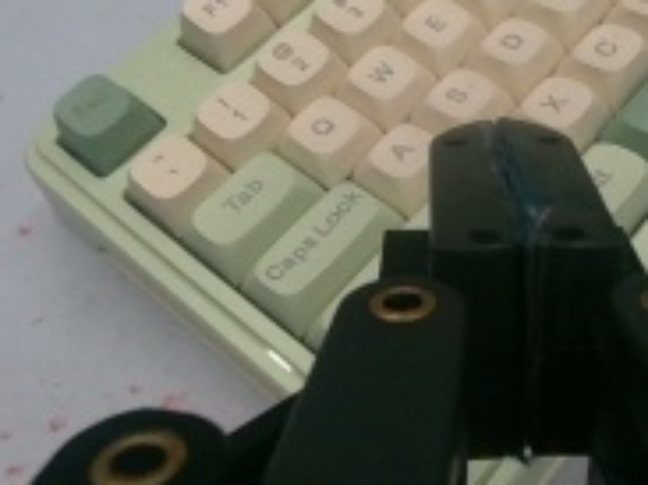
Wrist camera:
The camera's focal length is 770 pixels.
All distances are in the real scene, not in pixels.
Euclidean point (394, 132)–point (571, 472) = 3.1 inches
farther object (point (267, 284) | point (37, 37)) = point (37, 37)
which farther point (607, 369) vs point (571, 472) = point (571, 472)
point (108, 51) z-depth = 10.2 inches
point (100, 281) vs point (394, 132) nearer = point (394, 132)
